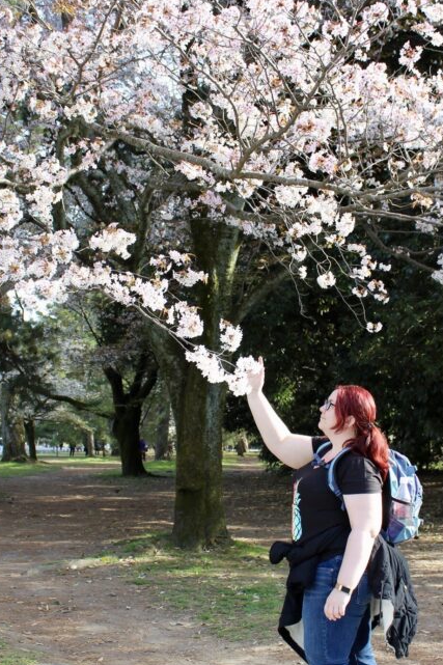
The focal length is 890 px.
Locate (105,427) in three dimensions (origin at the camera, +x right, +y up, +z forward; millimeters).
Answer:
(-6210, -5105, 48043)

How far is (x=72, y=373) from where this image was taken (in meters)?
28.3

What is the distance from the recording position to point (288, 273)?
10.2m

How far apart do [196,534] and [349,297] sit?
223 inches

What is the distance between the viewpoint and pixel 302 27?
756 centimetres

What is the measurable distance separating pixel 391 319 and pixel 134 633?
23.6 feet

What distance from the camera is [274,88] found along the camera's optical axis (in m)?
7.19

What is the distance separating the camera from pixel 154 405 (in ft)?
109

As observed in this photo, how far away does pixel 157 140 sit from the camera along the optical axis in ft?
31.2

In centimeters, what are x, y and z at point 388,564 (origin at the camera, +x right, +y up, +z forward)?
(72, -101, 386)

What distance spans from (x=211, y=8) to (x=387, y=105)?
172 cm

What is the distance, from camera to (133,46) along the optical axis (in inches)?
299

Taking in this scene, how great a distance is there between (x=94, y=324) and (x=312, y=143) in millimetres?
18784

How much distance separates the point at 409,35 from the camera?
1265 centimetres

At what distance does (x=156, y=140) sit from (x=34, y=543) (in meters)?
6.04

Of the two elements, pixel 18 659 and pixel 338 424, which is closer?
pixel 338 424

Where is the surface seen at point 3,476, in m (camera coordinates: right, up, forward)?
(-6.38, -4.23, 26.40)

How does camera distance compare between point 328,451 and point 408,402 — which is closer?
point 328,451

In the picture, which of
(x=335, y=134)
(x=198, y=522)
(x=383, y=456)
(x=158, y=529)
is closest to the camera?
(x=383, y=456)

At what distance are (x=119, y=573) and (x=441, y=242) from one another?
253 inches

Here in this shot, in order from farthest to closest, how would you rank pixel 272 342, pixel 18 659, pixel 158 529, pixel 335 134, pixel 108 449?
pixel 108 449 → pixel 272 342 → pixel 158 529 → pixel 335 134 → pixel 18 659

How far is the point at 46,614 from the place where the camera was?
309 inches

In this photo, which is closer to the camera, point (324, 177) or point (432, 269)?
point (324, 177)
